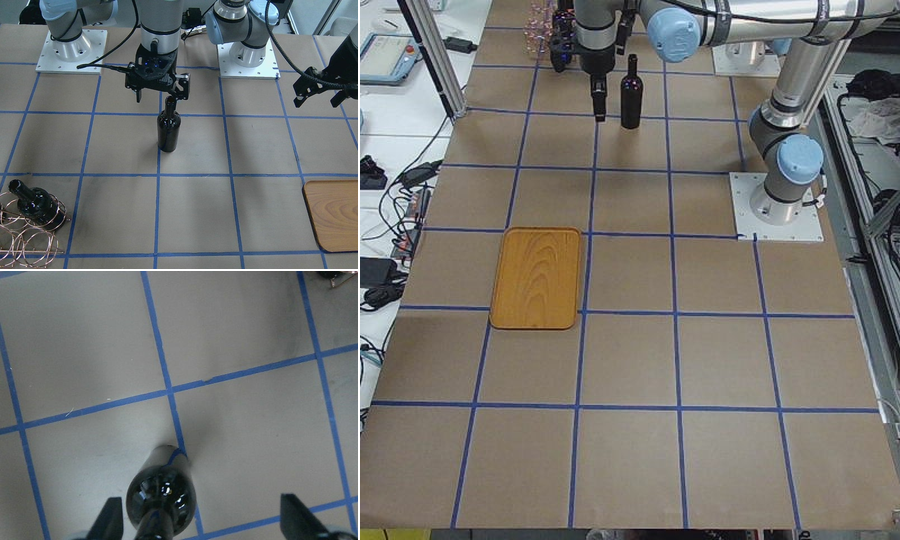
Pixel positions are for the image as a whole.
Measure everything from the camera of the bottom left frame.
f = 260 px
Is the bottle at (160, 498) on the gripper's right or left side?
For the bottle at (160, 498), it's left.

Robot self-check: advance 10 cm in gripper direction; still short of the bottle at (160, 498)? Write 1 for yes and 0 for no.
0

